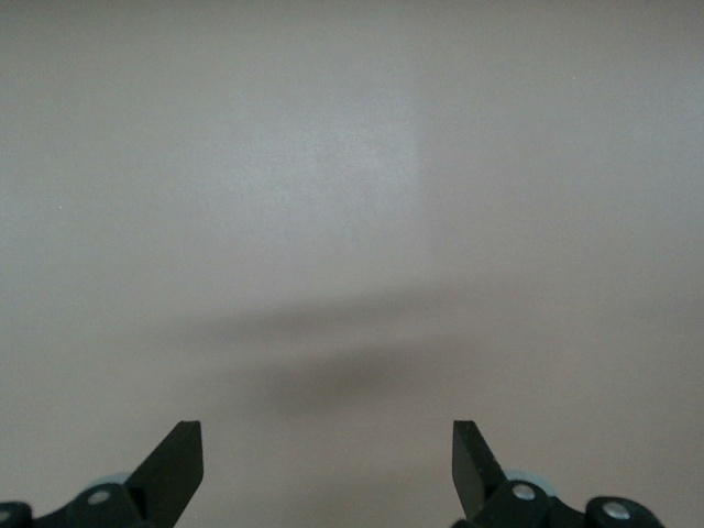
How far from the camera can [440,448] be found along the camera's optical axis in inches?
19.54

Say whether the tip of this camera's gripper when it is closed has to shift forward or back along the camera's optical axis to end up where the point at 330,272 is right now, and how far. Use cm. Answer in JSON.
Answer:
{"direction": "forward", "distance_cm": 30.7}

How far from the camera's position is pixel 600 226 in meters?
0.488

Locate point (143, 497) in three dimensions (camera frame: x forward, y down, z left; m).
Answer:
(0.113, 0.061, 0.056)

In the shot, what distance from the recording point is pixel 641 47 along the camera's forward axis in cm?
47.3

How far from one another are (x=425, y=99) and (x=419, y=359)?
288 mm

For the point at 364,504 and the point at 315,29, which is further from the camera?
the point at 364,504

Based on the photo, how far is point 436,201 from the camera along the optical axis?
47.3 centimetres

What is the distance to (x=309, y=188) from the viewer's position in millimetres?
463

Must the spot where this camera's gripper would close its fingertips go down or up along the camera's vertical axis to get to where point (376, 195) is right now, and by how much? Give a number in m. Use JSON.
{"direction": "up", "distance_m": 0.143}

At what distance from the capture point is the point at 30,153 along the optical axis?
440 mm

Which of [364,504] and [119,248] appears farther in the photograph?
[364,504]

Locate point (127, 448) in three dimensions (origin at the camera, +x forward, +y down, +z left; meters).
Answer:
(0.472, 0.201, 0.255)

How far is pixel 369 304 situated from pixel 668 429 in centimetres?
39.9

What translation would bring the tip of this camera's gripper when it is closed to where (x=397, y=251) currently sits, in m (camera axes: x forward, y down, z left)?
(0.310, -0.082, -0.057)

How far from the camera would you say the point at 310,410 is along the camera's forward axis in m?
0.482

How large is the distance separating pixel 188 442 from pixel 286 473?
15.45 inches

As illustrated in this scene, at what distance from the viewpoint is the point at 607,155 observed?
48.1 cm

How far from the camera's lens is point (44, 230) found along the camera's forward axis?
0.447 m

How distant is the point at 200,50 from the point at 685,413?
0.697 m

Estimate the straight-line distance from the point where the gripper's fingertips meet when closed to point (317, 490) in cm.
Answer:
38.1

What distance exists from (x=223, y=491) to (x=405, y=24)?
1.822 feet

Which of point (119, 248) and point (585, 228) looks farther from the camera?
point (585, 228)

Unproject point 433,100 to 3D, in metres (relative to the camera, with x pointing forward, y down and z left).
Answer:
(0.463, -0.183, -0.086)

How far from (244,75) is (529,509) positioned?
46.3cm
